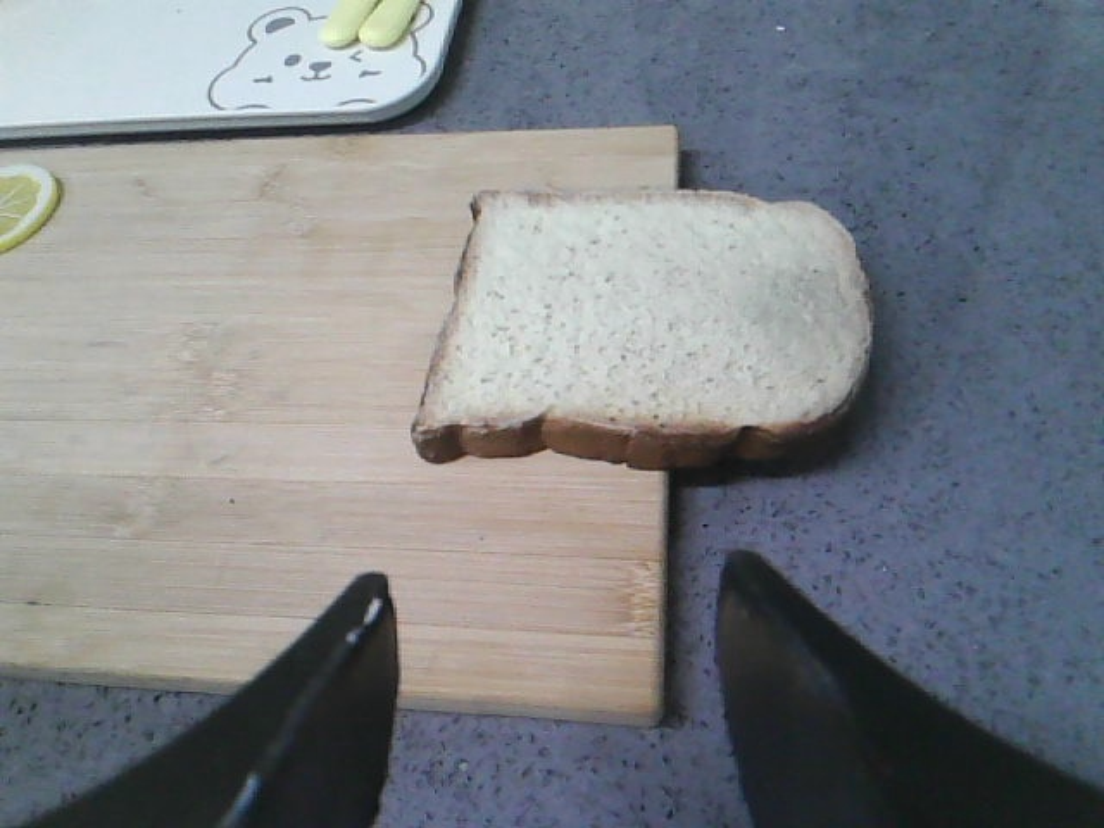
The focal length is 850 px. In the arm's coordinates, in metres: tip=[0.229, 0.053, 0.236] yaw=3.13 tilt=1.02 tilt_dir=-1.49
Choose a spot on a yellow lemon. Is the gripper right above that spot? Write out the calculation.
Yellow lemon: pixel (28, 188)
Going straight down, the gripper lands at: (647, 823)
Offset right in the image: about -0.249 m
Offset up in the image: about 0.256 m
Image right, in the arm's axes = (cos(yaw), sin(yaw)) = (cos(3.13), sin(3.13)) = (-1.000, 0.012)
Image up, in the arm's axes = (-sin(yaw), cos(yaw)) = (-0.012, -1.000)
Move = offset right * image right + offset up * image up = -0.249 * (-1.000, 0.012) + 0.256 * (-0.012, -1.000) = (0.246, -0.259) m
Target = tip + move = (0.229, 0.053) + (0.246, -0.259) = (0.475, -0.206) m
Length of the move = sqrt(0.246^2 + (-0.259)^2) = 0.357 m
Lined up (within 0.02 m)? 0.357 >= 0.02, so no
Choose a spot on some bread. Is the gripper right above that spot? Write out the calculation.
Bread: pixel (649, 328)
Going straight down, the gripper lands at: (647, 823)
Offset right in the image: about 0.013 m
Offset up in the image: about 0.135 m
Image right, in the arm's axes = (cos(yaw), sin(yaw)) = (cos(3.13), sin(3.13)) = (-1.000, 0.012)
Image up, in the arm's axes = (-sin(yaw), cos(yaw)) = (-0.012, -1.000)
Move = offset right * image right + offset up * image up = 0.013 * (-1.000, 0.012) + 0.135 * (-0.012, -1.000) = (-0.015, -0.135) m
Target = tip + move = (0.229, 0.053) + (-0.015, -0.135) = (0.214, -0.082) m
Length of the move = sqrt((-0.015)^2 + (-0.135)^2) = 0.136 m
Lined up (within 0.02 m)? 0.136 >= 0.02, so no
